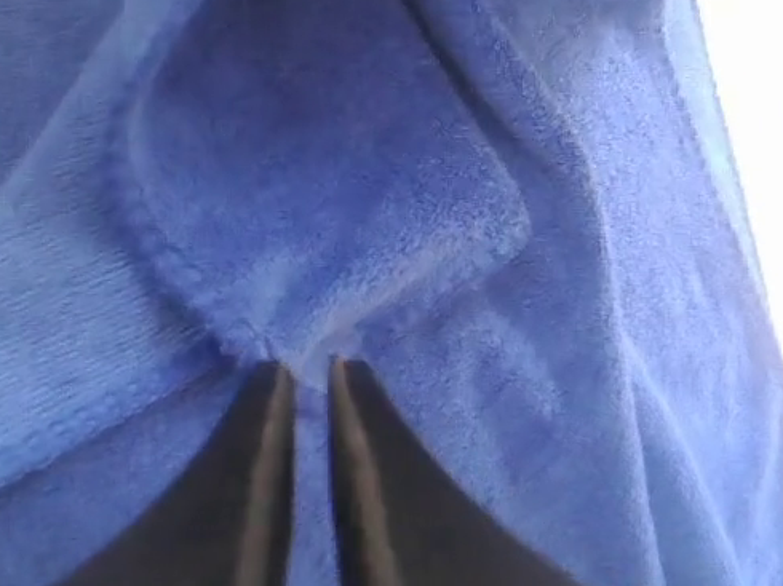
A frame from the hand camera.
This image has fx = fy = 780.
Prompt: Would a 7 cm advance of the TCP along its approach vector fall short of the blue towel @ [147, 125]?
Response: No.

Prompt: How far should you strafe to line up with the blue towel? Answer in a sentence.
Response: The lateral move that lines the hand up with the blue towel is 3.1 cm left.

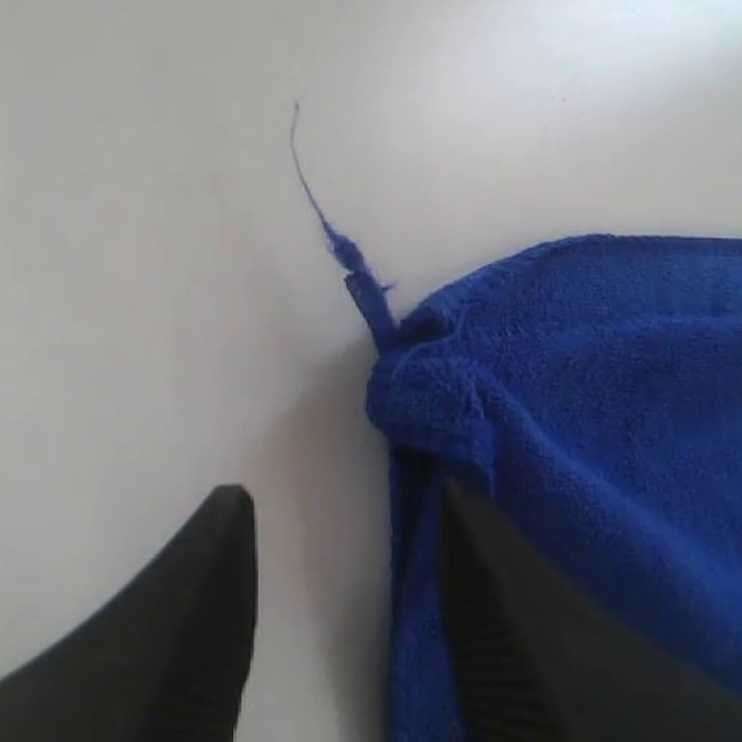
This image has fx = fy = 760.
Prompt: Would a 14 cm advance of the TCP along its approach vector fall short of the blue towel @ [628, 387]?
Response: No.

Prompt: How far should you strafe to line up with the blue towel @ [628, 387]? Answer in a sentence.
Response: The lateral move that lines the hand up with the blue towel @ [628, 387] is 7.8 cm right.

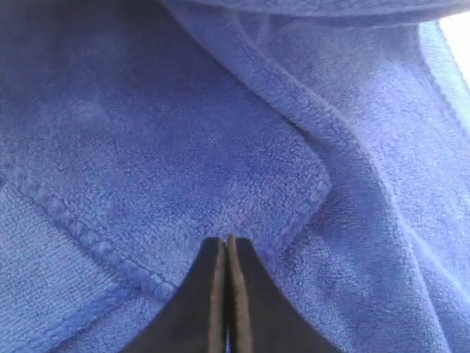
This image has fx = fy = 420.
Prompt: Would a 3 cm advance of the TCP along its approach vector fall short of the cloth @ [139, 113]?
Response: Yes.

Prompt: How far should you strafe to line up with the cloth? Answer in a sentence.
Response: The lateral move that lines the hand up with the cloth is 3.2 cm left.

